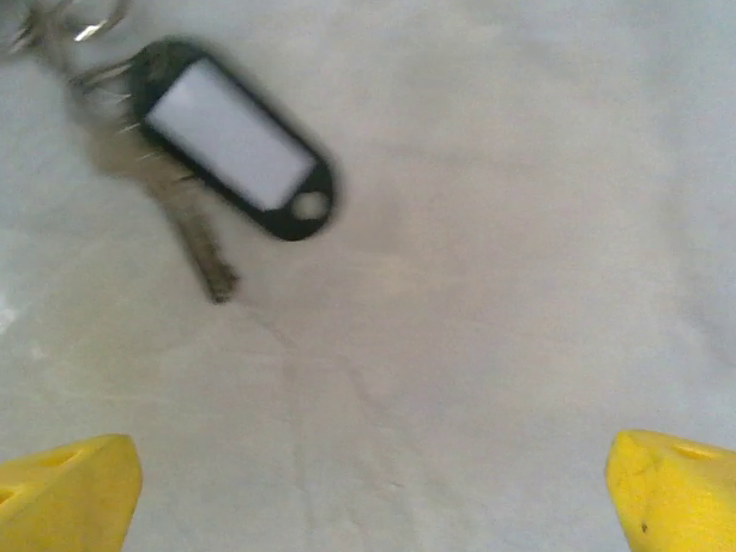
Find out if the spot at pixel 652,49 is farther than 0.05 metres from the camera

Yes

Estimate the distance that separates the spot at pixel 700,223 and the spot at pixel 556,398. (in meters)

Approximately 0.072 metres

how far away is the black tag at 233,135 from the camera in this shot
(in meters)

Approximately 0.097 metres

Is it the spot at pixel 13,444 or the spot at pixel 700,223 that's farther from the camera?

The spot at pixel 700,223

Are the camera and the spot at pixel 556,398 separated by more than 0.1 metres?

Yes

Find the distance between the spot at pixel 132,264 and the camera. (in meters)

Approximately 0.100 metres

